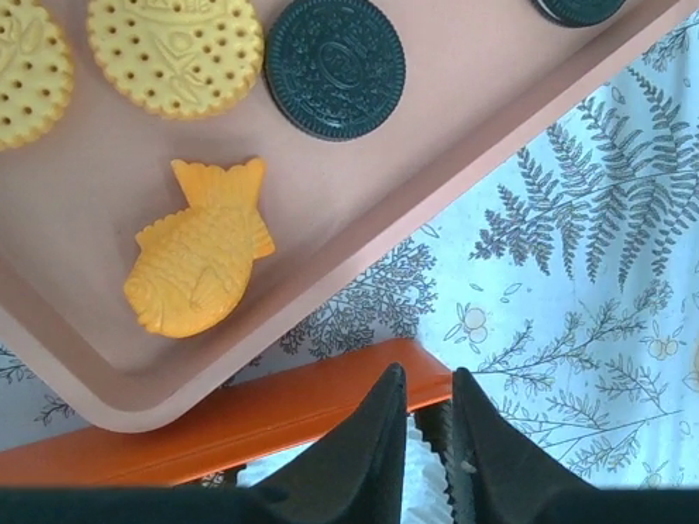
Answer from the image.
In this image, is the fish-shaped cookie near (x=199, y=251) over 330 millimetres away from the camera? No.
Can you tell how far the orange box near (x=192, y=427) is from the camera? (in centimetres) 21.1 centimetres.
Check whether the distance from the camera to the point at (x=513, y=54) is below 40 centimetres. Yes.
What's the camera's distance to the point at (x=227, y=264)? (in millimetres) 197 millimetres.
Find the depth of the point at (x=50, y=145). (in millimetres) 198 millimetres.
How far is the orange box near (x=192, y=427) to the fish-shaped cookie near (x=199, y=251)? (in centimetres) 6.2 centimetres.
